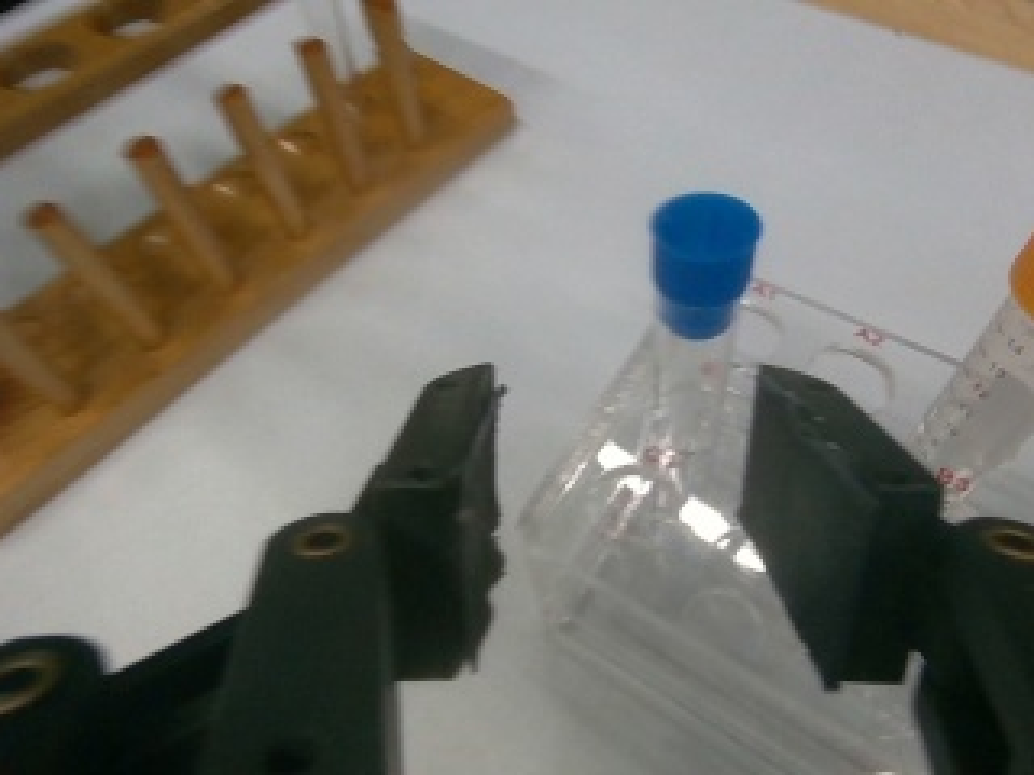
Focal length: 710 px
<question>What would a ruler say the blue cap is, lengthwise in cm?</question>
<answer>2.3 centimeters</answer>
<question>narrower than 3 centimeters, the blue cap? Reply YES or NO.</question>
<answer>YES</answer>
<question>Depth to the blue cap, please. Report lengths in cm.</question>
<answer>10.5 centimeters</answer>
